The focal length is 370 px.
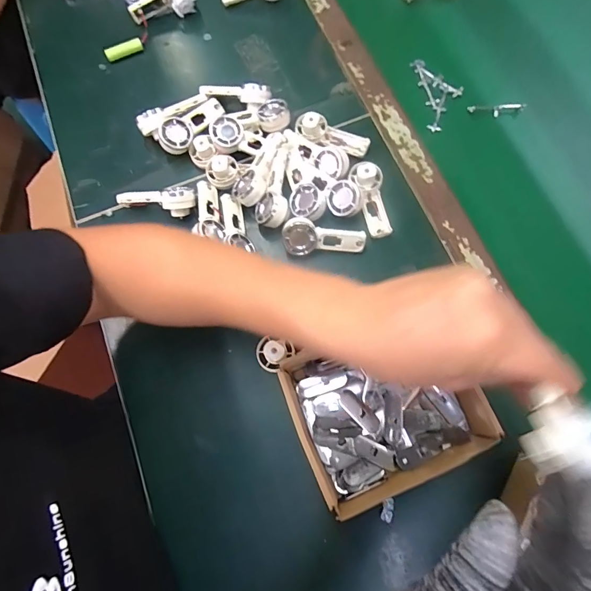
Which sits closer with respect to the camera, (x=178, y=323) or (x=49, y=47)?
(x=178, y=323)

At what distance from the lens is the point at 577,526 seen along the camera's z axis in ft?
0.545

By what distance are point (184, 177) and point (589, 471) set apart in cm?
47.0

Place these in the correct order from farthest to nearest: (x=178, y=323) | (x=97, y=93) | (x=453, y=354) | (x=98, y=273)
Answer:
(x=97, y=93) → (x=178, y=323) → (x=98, y=273) → (x=453, y=354)

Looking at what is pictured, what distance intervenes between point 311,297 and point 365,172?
236 millimetres

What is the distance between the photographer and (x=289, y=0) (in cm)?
52.3

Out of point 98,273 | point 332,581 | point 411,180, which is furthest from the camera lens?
point 411,180

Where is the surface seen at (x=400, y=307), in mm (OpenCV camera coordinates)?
(65, 7, 227)

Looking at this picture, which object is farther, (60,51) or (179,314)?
(60,51)

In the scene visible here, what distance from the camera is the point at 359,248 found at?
1.390 ft

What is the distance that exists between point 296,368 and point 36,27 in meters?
0.605

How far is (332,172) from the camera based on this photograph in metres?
0.435

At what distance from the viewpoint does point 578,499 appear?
17.2cm

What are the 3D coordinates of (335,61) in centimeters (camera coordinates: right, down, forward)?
(5.6, -32.3, 50.7)

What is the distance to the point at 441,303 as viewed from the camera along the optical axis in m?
0.212

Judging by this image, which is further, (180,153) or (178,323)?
(180,153)

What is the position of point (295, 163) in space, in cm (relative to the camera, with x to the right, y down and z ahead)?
(0.0, -16.0, 44.6)

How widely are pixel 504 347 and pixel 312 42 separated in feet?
1.644

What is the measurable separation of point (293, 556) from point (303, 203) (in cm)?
38.0

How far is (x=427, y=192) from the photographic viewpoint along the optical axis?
449mm

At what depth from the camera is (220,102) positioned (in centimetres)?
47.9

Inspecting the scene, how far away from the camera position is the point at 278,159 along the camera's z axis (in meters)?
0.435

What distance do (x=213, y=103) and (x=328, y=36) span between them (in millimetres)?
198
